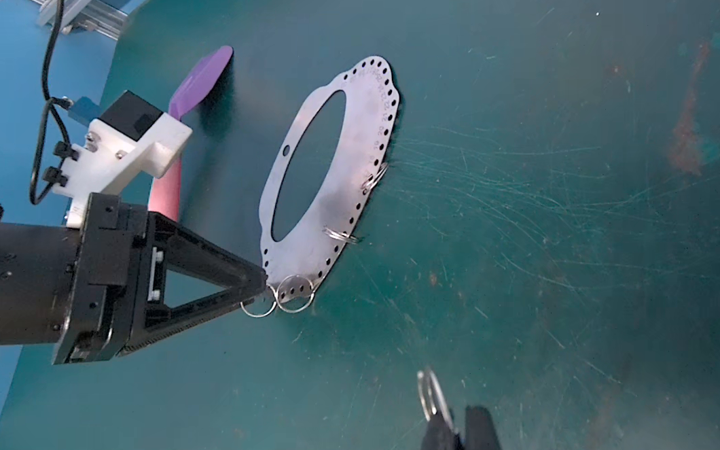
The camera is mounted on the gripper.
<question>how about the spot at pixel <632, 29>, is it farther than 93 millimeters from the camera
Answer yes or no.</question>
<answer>Yes.</answer>
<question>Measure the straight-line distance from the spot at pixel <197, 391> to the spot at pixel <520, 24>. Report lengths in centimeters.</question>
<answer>32.9 centimeters or so.</answer>
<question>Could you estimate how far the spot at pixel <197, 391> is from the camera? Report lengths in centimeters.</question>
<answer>Approximately 38.0 centimeters.</answer>
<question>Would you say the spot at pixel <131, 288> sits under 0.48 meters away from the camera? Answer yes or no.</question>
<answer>Yes.</answer>
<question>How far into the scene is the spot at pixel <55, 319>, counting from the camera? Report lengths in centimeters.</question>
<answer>Roughly 25.4 centimeters from the viewpoint.</answer>
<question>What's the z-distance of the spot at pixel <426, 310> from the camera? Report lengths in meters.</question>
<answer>0.242 meters from the camera.</answer>
